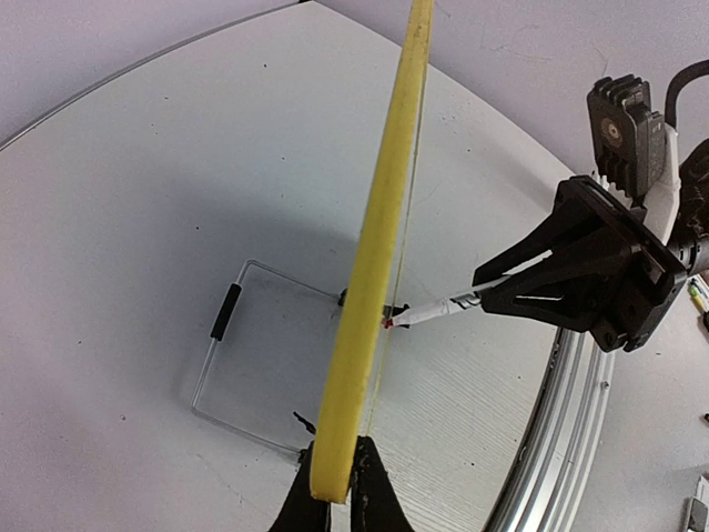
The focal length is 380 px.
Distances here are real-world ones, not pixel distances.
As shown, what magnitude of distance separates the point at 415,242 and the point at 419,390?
172 millimetres

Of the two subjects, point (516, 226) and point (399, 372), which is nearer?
point (399, 372)

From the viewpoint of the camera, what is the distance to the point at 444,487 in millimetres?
313

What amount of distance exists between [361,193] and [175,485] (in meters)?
0.368

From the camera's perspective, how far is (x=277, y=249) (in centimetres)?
38.1

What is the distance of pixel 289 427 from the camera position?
303 millimetres

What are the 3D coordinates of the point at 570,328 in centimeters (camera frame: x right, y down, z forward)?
(12.7, 3.7, 19.5)

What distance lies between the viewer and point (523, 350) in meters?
0.417

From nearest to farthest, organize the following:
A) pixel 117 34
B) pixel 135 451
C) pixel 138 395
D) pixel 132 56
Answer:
pixel 135 451 < pixel 138 395 < pixel 117 34 < pixel 132 56

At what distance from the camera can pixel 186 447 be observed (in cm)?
26.7

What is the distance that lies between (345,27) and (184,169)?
50.4cm

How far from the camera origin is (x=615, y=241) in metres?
0.163

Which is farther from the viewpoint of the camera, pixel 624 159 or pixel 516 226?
pixel 516 226

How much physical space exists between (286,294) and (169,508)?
22.5 centimetres

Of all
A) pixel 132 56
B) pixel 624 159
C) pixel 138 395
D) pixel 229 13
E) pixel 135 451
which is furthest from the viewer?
pixel 229 13

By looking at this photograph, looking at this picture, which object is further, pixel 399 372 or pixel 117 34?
pixel 117 34

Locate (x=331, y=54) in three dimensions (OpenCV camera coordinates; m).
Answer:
(-0.039, -0.371, 0.595)

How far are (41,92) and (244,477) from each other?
1.778ft

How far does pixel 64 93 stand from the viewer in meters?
0.395

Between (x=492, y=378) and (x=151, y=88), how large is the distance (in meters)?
0.575

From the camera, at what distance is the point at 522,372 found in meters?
0.401

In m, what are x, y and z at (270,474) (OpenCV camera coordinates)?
(-0.069, 0.175, 0.278)

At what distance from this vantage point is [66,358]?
0.262 metres
